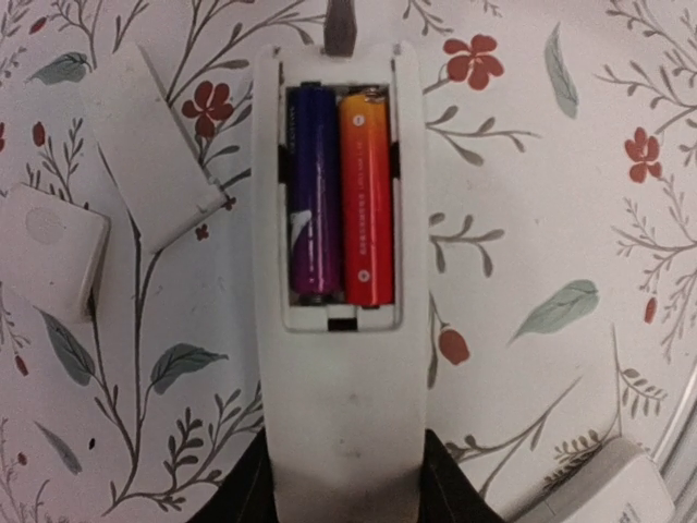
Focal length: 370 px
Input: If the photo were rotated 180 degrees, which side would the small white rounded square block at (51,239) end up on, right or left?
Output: Right
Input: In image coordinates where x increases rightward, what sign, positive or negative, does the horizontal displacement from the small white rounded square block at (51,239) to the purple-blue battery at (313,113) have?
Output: Positive
